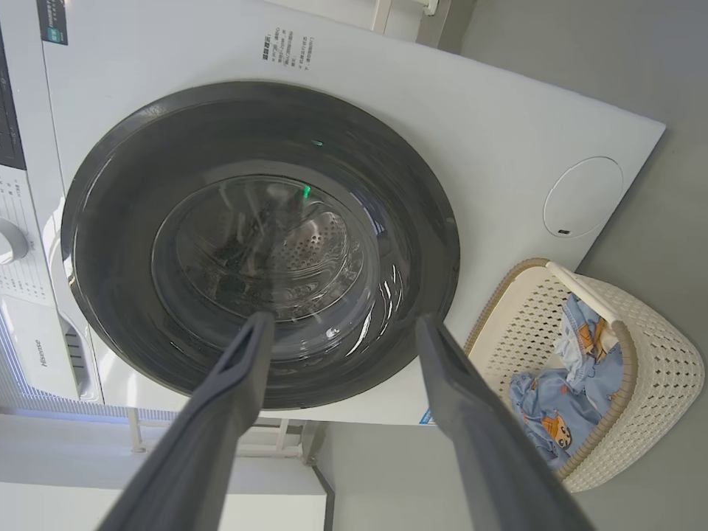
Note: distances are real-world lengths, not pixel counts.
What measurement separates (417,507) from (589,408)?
0.63m

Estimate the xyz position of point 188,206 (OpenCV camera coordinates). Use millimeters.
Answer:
(-192, -69, 417)

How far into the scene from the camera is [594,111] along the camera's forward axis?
1.356 ft

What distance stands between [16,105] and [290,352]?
1.428ft

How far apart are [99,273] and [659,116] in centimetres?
71.8

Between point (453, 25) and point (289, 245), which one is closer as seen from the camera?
point (289, 245)

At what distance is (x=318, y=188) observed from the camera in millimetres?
415

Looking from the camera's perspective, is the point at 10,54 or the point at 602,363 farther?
the point at 602,363

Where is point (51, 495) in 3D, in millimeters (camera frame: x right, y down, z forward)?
(-1120, 858, 1263)

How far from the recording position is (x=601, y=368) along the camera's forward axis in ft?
1.35

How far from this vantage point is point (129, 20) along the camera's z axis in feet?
0.99

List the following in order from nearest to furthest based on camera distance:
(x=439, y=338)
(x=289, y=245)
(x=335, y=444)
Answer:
(x=439, y=338), (x=289, y=245), (x=335, y=444)

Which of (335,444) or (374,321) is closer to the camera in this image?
(374,321)

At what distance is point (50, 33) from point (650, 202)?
67.8 cm

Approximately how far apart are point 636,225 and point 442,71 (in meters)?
0.34

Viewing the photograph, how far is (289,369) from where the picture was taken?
559 millimetres

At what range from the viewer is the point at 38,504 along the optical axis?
4.147ft

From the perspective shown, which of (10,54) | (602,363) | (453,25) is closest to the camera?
(10,54)

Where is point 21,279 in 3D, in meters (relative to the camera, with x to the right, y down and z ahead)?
(-0.415, 0.017, 0.427)

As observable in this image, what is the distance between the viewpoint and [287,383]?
56.3 cm

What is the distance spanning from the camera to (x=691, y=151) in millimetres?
434

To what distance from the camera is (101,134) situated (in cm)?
35.1

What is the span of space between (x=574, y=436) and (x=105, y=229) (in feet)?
1.92
